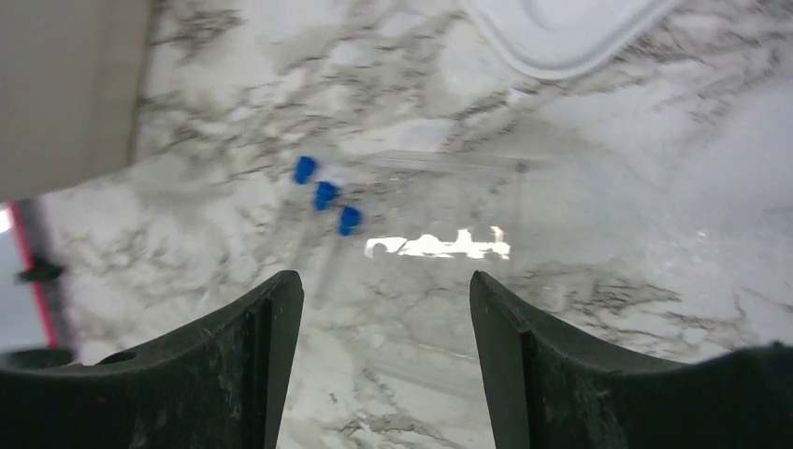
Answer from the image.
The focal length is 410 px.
How far must the arm move sideways so the gripper is aligned with the blue cap at pixel [351, 214] in centimetres?
Answer:
2.5 cm left
How far is it from the fingertips to the small round blue-ended vial at pixel [325, 189] in centimetres?
Answer:
About 12.9 cm
What is the projected distance from the fingertips to the blue cap at pixel [351, 214] along the approach direction in centimetres?
Answer:
About 9.3 cm
